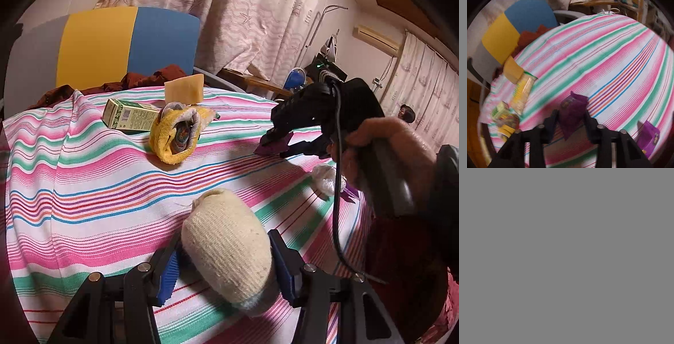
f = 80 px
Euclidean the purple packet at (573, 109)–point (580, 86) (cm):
6.1
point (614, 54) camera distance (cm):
15.0
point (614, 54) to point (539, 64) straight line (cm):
19.5
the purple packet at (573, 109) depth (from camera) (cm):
10.0
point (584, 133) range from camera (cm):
11.9
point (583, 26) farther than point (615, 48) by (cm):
5.8
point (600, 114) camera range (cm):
12.3
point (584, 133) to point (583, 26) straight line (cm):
31.4
